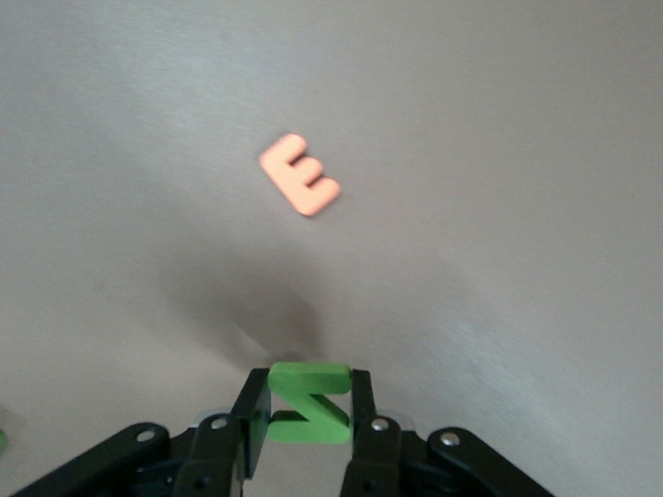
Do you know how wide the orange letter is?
0.8 in
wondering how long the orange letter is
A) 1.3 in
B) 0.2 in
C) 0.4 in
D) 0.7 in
A
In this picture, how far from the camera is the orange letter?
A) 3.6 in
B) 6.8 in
B
